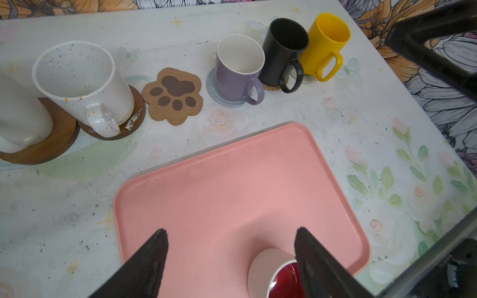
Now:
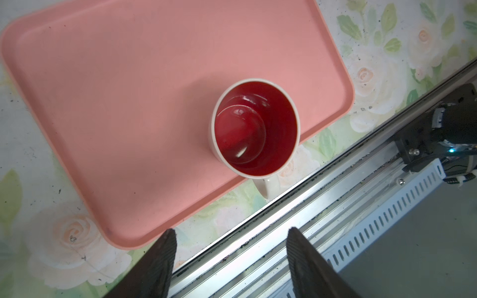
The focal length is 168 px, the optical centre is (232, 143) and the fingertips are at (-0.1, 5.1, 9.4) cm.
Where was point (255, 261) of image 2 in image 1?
out of view
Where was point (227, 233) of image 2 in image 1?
out of view
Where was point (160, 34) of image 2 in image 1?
[219, 188]
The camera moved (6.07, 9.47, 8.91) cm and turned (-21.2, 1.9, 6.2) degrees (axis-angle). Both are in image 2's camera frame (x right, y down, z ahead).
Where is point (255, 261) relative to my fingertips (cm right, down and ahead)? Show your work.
Same point in image 1: out of view, so can't triangulate
Depth ~ 23.5 cm
Right of the camera ~ 3.2 cm
Down from the camera ~ 15.4 cm
Offset = (right, down, depth) - fingertips = (3.2, 15.4, 23.5) - (-0.1, 5.1, 9.4) = (3.3, 10.3, 14.1) cm
Between the fingers? no
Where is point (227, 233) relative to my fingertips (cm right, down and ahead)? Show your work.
Same point in image 1: out of view, so can't triangulate
Depth ~ 22.8 cm
Right of the camera ~ -0.7 cm
Down from the camera ~ 11.5 cm
Offset = (right, down, depth) - fingertips = (-0.7, 11.5, 22.8) - (-0.1, 5.1, 9.4) = (-0.6, 6.4, 13.4) cm
Between the fingers? no
